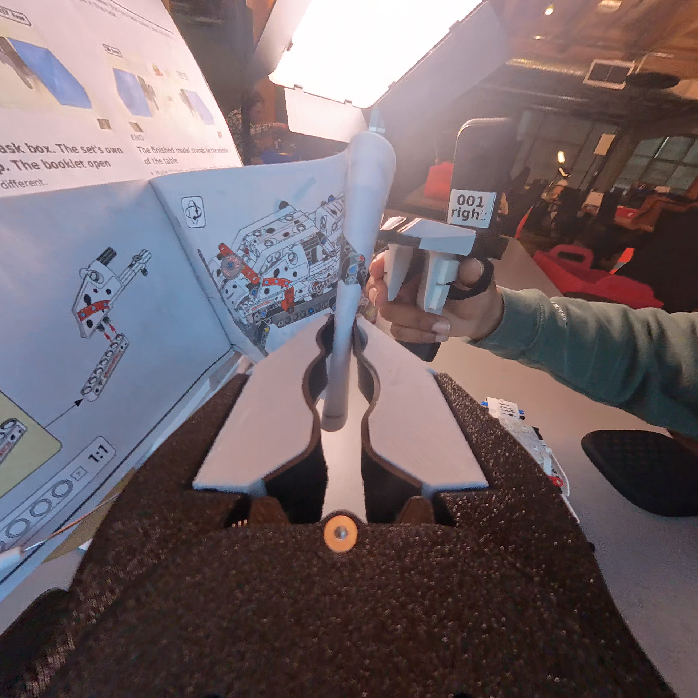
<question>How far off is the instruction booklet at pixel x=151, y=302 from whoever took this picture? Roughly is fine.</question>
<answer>Somewhere near 7 inches.</answer>
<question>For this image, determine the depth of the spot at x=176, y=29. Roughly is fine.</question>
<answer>Close to 10 inches.</answer>
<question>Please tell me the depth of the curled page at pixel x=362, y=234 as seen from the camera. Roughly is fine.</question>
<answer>Close to 5 inches.</answer>
